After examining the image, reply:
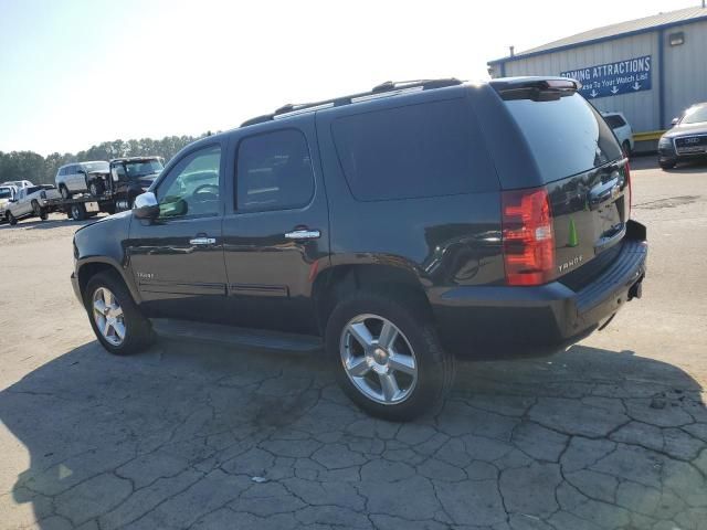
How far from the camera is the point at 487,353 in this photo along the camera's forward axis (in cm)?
321

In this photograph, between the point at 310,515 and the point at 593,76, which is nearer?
the point at 310,515

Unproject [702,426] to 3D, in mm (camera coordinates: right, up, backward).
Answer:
(1837, -853, -3164)

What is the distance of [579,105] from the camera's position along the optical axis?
3.85 meters

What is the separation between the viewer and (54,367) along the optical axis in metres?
5.46

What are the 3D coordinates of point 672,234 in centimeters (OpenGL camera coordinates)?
(420, 40, -790)

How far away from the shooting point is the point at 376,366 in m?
3.61

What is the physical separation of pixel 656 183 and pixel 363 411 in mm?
11658

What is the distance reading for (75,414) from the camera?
4.31 meters

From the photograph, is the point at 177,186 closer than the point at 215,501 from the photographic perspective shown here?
No

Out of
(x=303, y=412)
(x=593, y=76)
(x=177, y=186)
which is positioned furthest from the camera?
(x=593, y=76)

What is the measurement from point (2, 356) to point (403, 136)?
16.1 ft

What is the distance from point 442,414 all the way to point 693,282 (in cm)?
361

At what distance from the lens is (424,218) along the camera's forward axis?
10.6 feet

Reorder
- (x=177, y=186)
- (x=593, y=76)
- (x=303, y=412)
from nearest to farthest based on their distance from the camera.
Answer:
(x=303, y=412) → (x=177, y=186) → (x=593, y=76)

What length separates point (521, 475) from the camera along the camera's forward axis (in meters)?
2.94

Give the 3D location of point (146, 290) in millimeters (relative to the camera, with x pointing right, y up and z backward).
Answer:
(-1730, -217, -5012)

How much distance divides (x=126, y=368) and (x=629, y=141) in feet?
64.7

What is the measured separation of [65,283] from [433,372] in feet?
27.5

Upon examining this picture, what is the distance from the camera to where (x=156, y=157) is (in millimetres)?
22781

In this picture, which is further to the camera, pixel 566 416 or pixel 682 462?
pixel 566 416

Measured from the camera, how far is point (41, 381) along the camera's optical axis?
5102 mm

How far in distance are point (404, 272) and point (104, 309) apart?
3363 mm
